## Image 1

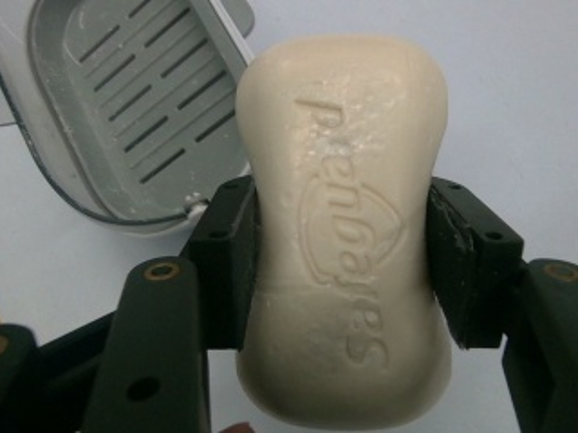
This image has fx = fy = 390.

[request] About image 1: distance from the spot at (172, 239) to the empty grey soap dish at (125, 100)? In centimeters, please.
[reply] Around 6.6 cm.
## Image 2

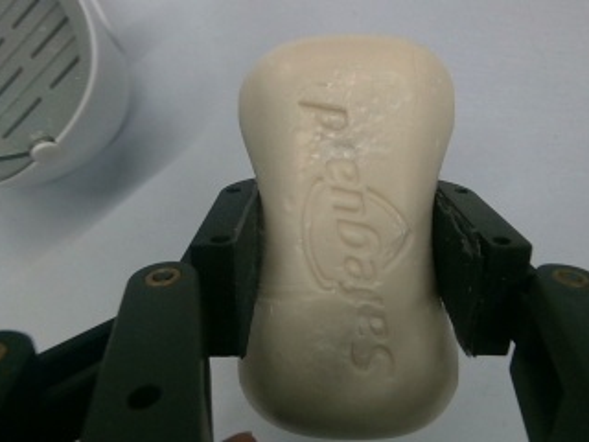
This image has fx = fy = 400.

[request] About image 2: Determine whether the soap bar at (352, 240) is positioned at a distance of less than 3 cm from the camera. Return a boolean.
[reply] False
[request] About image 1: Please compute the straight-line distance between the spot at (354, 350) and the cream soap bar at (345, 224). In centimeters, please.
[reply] Around 2.6 cm.
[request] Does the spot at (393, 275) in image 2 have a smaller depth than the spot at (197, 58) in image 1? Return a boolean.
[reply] True
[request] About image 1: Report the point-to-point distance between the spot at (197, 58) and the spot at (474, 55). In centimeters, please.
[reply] Around 13.2 cm.
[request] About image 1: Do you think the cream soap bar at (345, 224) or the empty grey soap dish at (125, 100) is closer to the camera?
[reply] The cream soap bar.
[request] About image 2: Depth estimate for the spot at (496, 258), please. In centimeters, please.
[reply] Around 6.7 cm.
